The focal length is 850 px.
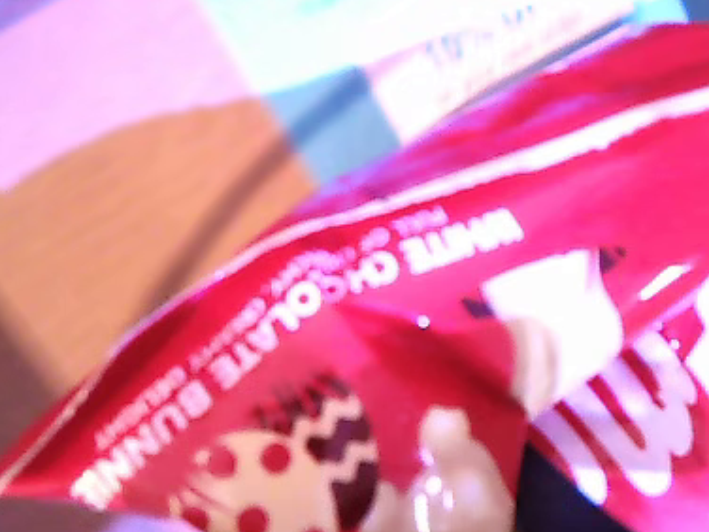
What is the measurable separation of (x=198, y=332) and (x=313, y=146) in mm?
65

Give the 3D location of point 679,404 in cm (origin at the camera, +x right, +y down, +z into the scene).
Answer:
(4.7, 2.0, 12.1)

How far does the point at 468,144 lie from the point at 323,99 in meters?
0.051

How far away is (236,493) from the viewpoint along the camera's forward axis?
83 millimetres

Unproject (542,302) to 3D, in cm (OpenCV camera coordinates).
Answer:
(2.1, 0.4, 9.6)

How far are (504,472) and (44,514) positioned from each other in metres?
0.101

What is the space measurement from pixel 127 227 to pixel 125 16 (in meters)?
0.034

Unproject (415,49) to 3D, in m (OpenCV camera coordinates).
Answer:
(0.010, -0.037, 0.144)

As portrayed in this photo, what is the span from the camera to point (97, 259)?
145 millimetres

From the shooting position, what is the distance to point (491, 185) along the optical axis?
0.305 ft

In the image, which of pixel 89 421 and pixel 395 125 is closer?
pixel 89 421

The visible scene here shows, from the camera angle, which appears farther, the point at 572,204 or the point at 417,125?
the point at 417,125

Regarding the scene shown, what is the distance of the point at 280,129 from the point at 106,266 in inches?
1.47

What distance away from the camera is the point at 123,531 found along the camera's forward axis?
15.9 centimetres

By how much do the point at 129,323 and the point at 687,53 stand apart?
9.9 centimetres

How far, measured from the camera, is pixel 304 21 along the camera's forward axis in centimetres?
14.1

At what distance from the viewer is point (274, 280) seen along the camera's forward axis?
8.8cm

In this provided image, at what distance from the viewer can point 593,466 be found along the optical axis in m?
0.115

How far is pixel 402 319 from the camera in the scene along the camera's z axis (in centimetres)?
8.9

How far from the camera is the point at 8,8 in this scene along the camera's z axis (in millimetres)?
134

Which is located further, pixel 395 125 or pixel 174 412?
pixel 395 125
